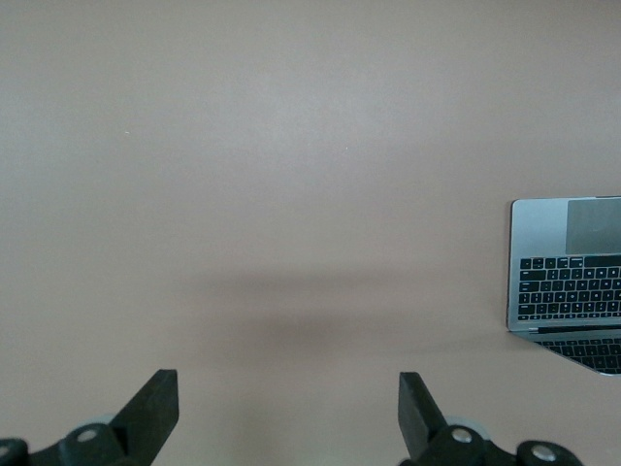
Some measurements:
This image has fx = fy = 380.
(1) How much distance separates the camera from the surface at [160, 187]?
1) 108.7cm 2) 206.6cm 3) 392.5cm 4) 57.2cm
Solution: 4) 57.2cm
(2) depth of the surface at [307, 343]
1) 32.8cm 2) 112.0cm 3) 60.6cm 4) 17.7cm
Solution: 3) 60.6cm
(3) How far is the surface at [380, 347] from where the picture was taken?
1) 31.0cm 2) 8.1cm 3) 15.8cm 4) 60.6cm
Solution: 4) 60.6cm
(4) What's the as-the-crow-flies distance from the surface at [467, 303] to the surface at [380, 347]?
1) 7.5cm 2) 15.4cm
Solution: 2) 15.4cm
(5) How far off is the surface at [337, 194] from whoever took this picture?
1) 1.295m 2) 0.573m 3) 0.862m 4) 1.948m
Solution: 2) 0.573m
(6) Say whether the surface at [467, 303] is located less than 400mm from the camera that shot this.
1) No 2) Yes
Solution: 1) No
